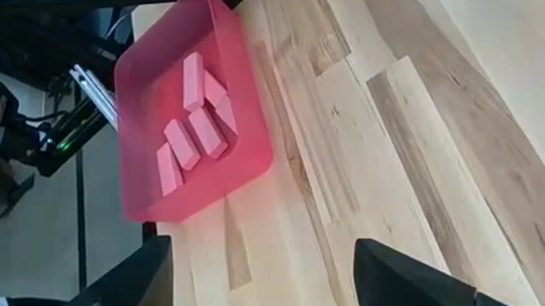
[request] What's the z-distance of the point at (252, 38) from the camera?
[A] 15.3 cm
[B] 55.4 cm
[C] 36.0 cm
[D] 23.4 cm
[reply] B
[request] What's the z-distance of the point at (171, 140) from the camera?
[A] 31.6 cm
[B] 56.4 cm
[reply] B
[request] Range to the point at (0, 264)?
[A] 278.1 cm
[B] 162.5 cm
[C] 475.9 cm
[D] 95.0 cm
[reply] A
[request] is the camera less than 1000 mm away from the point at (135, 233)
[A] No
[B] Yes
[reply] A
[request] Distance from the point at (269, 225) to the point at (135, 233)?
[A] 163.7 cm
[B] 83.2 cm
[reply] A
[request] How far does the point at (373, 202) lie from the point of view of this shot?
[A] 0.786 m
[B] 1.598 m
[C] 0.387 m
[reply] C
